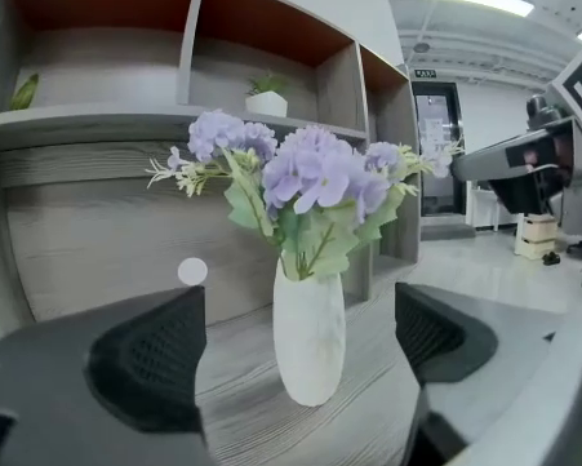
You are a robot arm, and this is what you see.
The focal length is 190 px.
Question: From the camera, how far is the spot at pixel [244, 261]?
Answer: 37.4 cm, roughly.

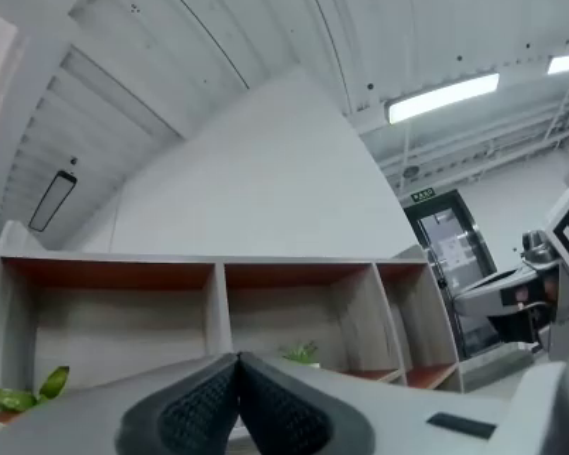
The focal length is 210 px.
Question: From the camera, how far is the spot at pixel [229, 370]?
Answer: 8.8 cm, roughly.

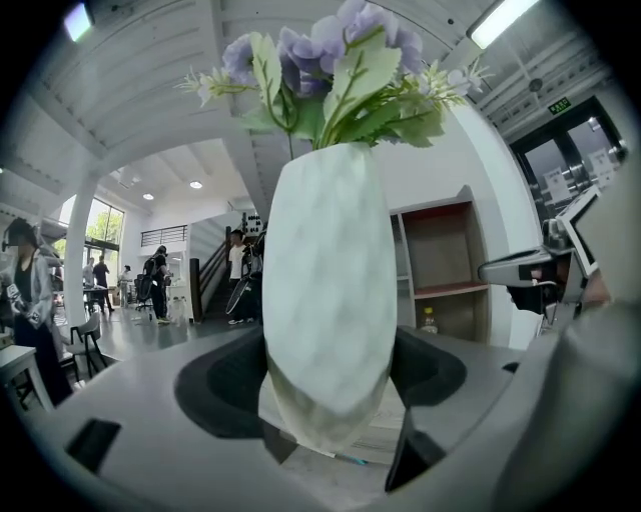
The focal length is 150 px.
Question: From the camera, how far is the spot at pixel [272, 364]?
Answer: 6.2 cm, roughly.

